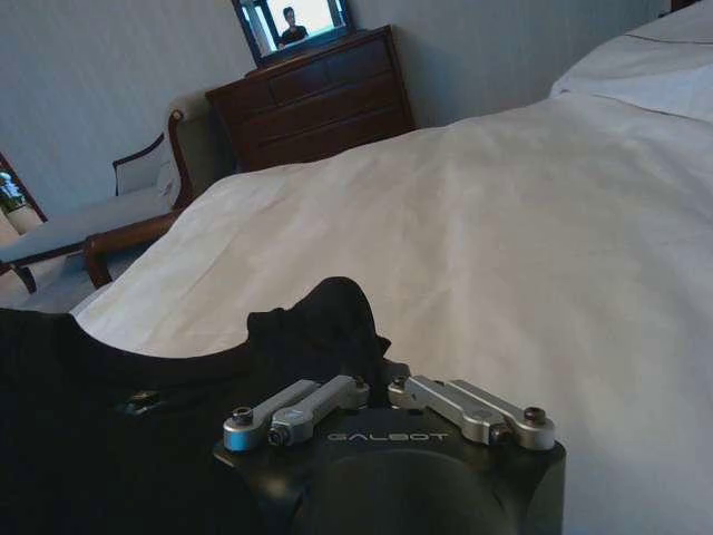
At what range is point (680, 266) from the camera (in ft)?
1.216

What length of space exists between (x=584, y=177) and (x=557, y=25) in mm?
2660

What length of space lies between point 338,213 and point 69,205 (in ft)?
12.431

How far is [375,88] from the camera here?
8.138ft

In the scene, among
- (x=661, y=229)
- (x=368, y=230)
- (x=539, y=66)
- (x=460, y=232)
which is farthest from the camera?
(x=539, y=66)

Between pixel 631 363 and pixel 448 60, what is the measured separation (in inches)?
114.49

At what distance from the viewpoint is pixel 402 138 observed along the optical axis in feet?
3.622

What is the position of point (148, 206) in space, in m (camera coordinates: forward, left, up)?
(2.823, 1.320, 0.419)

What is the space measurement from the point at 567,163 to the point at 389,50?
203.8 cm

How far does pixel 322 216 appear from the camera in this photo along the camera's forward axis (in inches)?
29.88

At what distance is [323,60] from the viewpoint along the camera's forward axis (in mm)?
2438

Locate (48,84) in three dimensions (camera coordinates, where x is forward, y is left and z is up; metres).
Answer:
(3.182, 2.234, 1.378)

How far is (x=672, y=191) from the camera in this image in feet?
1.562

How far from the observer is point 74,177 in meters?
3.535

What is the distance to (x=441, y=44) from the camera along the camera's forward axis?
2762mm

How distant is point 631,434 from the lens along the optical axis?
0.267 m

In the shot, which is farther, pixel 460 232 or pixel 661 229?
pixel 460 232

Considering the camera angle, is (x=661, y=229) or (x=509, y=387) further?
(x=661, y=229)

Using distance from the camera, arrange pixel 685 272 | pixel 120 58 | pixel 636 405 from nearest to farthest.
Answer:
pixel 636 405 < pixel 685 272 < pixel 120 58

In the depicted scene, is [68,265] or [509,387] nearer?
[509,387]

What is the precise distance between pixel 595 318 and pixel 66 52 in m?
3.841

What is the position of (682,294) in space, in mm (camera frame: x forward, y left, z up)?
(344, -262, -19)

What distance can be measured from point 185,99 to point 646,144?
2467mm
